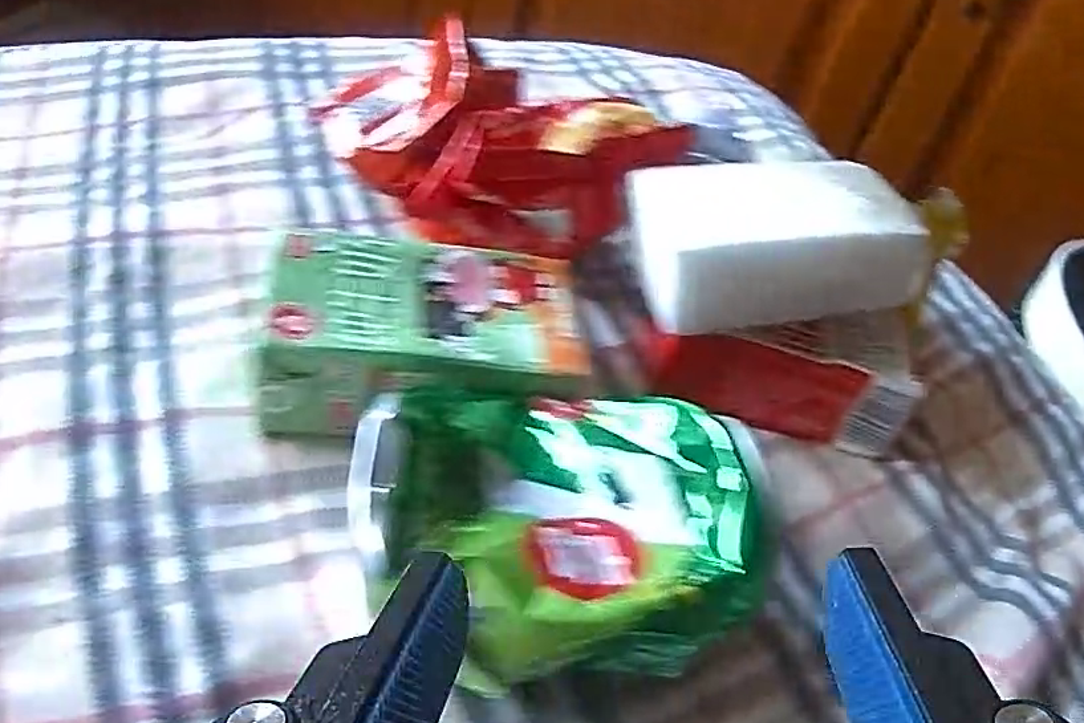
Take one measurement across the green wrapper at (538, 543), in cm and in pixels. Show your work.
Physical size: about 8.5 cm
Edges: (355, 533), (768, 556)
Size in pixels = sqrt((768 - 355)^2 + (556 - 533)^2) = 414 px
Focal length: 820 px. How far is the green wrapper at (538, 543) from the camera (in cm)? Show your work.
Depth = focal length * physical size / size in pixels = 820 * 8.5 / 414 = 16.8 cm
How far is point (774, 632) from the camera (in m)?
0.21
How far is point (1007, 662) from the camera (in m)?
0.20
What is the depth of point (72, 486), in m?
0.17
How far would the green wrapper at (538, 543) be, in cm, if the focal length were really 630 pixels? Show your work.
Depth = focal length * physical size / size in pixels = 630 * 8.5 / 414 = 12.9 cm
